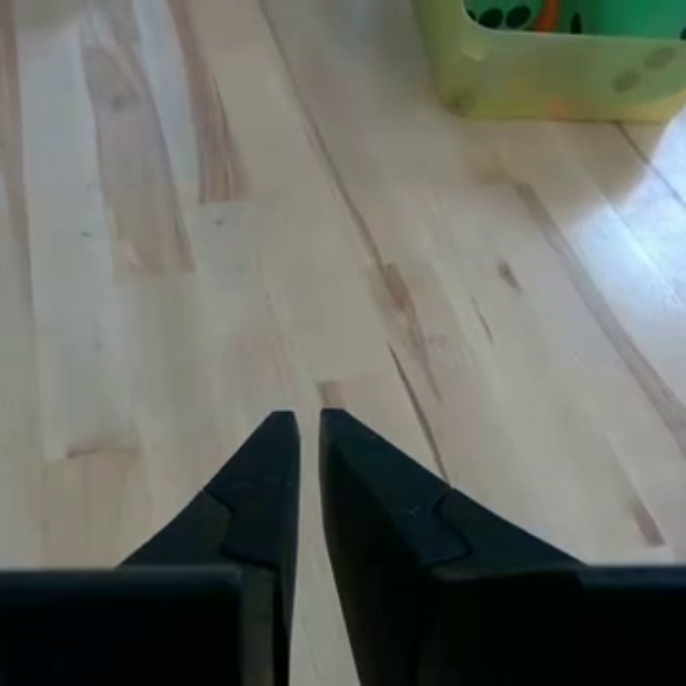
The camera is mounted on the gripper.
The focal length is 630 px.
Query: the move, not forward, that aims the claw at the yellow tray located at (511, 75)?
Result: 5.8 inches right and 3.0 inches up to line up with the yellow tray.
Query: What's the approach distance from the fingertips to the yellow tray?
Result: Something like 12.9 inches.
